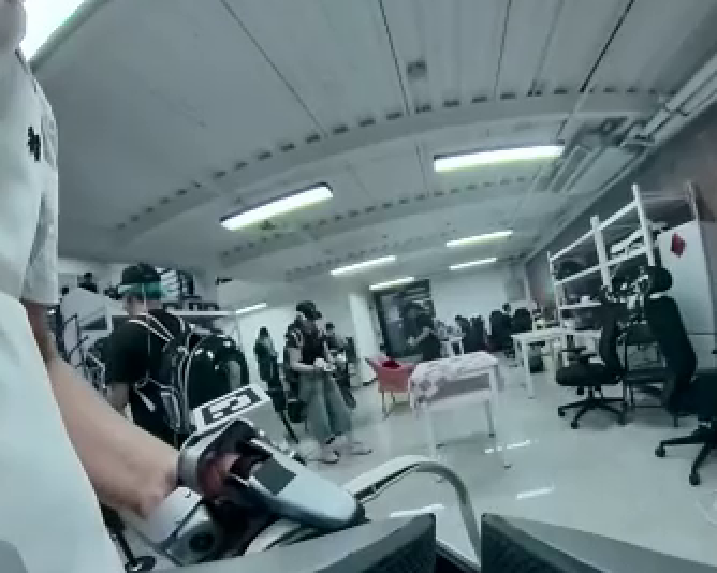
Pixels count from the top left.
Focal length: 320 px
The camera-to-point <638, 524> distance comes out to 78 cm.
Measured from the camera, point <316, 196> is 306 cm away.
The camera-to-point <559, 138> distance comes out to 289 cm.
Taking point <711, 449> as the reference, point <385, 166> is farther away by 244 cm.
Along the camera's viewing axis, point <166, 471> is 22 cm out.
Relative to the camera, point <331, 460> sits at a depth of 285 cm.
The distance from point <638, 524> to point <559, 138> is 345 cm.
